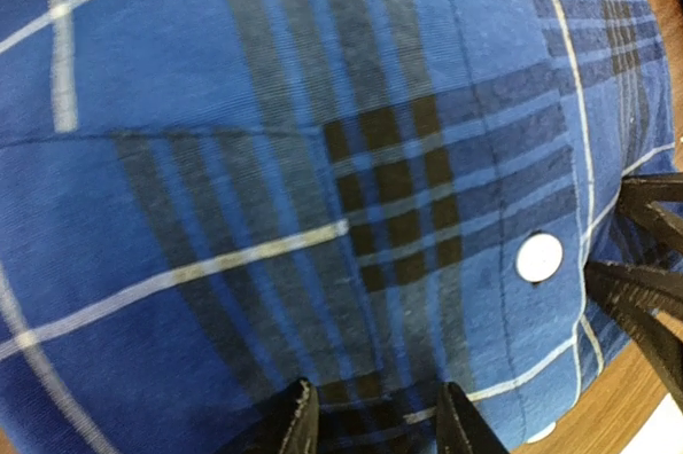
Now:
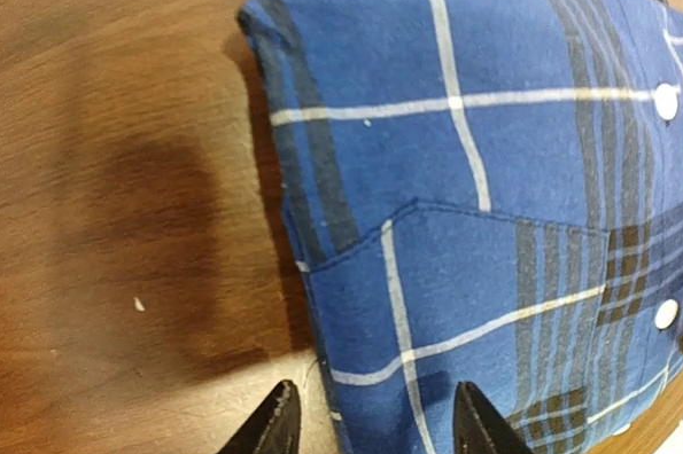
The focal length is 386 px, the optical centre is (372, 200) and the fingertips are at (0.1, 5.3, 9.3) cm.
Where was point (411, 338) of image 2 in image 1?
[23, 315]
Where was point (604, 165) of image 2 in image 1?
[287, 17]
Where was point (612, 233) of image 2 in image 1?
[331, 127]
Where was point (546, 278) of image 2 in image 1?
[200, 217]
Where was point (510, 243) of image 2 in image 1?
[112, 171]
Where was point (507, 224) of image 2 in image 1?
[99, 142]
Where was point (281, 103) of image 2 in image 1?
out of view
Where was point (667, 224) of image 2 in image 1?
[492, 103]
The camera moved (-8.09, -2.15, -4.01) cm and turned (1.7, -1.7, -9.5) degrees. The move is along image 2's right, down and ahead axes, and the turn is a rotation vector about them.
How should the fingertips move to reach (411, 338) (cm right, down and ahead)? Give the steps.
Same point in image 1: (23, 315)
Lens distortion: too large to triangulate
Depth ≈ 9.4 cm
Right of the camera = (x - centre x) × depth / focal length = (411 - 372) × 9.4 / 386 = 0.9 cm
Down from the camera = (y - centre y) × depth / focal length = (338 - 200) × 9.4 / 386 = 3.4 cm
Offset = (right, down, depth) - fingertips = (0.9, 3.4, 9.4) - (0.1, 5.3, 9.3) = (0.8, -1.9, 0.1) cm
Between the fingers? maybe
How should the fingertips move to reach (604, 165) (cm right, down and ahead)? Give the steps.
Same point in image 1: (287, 17)
Lens distortion: too large to triangulate
Depth ≈ 10.7 cm
Right of the camera ≈ 7.3 cm
Down from the camera ≈ -1.1 cm
Offset = (right, down, depth) - fingertips = (7.3, -1.1, 10.7) - (0.1, 5.3, 9.3) = (7.2, -6.4, 1.4) cm
Between the fingers? no
